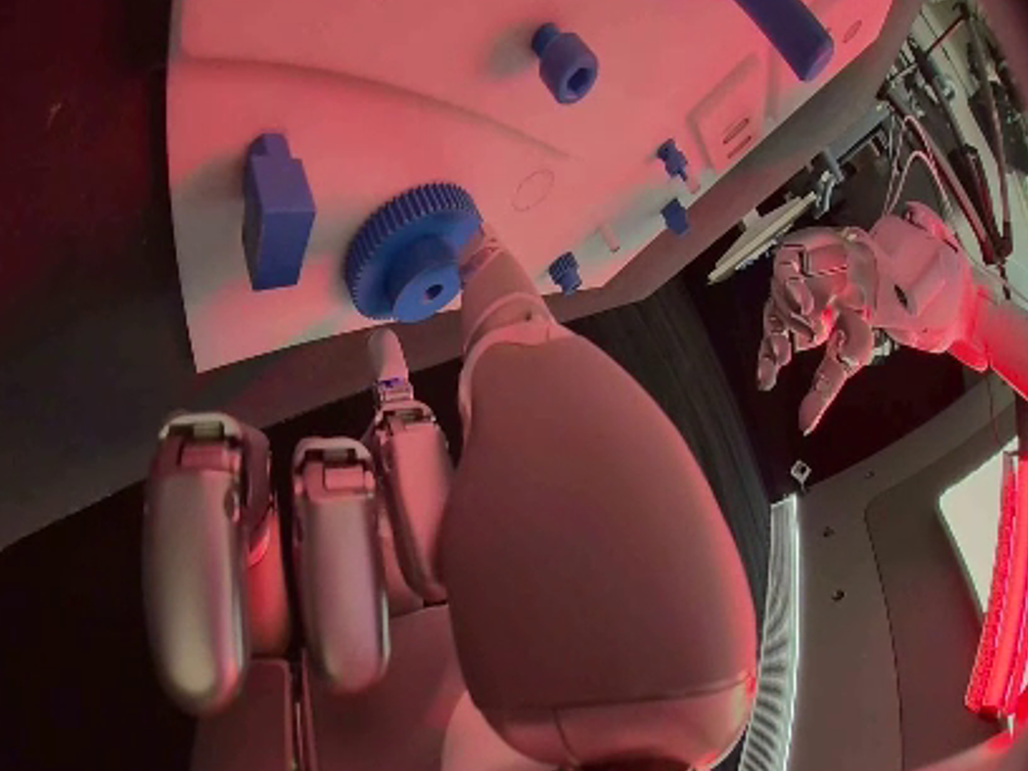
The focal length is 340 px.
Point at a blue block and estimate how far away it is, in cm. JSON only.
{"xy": [280, 210], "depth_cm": 6.2}
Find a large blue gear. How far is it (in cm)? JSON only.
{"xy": [401, 265], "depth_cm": 12.2}
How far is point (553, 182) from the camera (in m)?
0.152
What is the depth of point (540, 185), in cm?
14.9
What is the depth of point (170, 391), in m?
0.119
